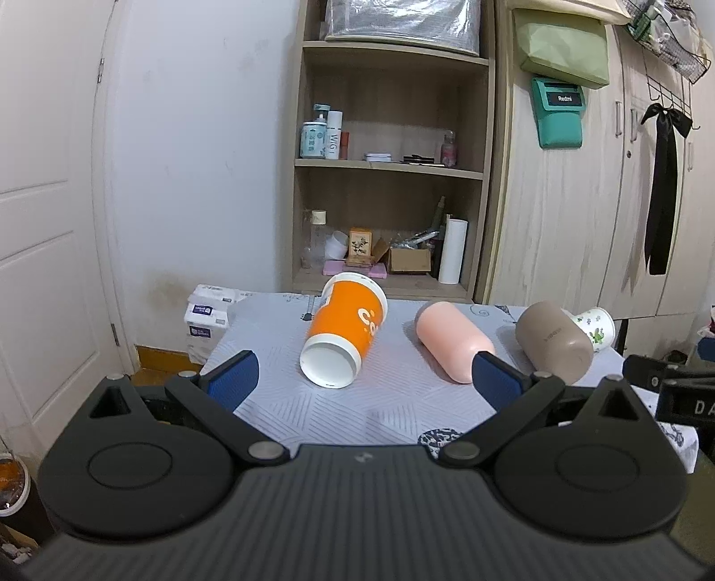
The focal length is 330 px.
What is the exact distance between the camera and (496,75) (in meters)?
0.667

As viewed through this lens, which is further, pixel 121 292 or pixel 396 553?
pixel 121 292

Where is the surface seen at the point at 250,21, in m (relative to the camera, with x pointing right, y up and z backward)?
(-0.386, 0.887, -0.868)

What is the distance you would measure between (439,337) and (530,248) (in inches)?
20.44

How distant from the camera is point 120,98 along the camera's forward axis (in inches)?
35.75

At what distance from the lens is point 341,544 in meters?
0.037

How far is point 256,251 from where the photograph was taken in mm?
1143

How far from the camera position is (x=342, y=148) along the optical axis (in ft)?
2.656

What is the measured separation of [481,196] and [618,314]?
0.605m

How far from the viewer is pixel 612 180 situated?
678 millimetres

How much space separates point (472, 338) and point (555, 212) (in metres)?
0.568

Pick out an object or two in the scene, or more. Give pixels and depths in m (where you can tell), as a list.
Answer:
- pale patterned cloth (358,411): 0.294 m
- taupe cup (554,342): 0.320 m
- orange paper cup (344,331): 0.323 m
- pink cup (454,342): 0.340 m
- white door (45,268)

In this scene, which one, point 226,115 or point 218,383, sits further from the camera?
point 226,115

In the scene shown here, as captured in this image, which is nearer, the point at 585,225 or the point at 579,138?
the point at 579,138

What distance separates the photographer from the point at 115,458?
4.5 centimetres

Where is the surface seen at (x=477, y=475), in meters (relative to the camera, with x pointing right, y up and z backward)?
(0.021, -0.037, -0.051)

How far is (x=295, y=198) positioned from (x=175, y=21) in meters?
0.946

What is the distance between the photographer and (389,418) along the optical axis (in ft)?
0.946
